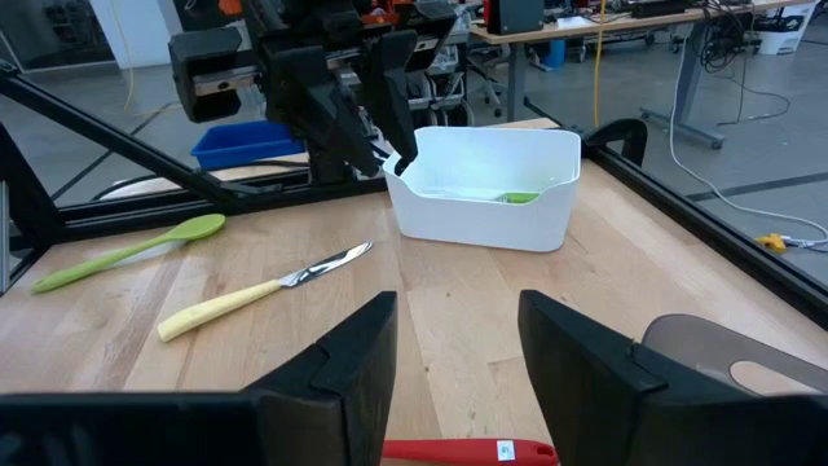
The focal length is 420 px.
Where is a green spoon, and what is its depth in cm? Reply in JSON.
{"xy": [199, 227], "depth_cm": 50.2}
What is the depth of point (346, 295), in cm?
39.5
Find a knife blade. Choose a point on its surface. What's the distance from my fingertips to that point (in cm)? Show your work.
Where the fingertips would meet: at (457, 306), depth ≈ 10.9 cm
Knife blade: at (190, 317), depth ≈ 37.2 cm
Forward = object depth − fingertip depth = 37.2 − 10.9 = 26.3 cm
Right of the fingertips ≈ -21.2 cm
Down from the fingertips ≈ 5.5 cm
Straight-line distance = √(forward² + right² + down²) = √(26.3² + (-21.2)² + 5.5²) = 34.2 cm
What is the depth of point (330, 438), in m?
0.053
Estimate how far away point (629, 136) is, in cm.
59.1
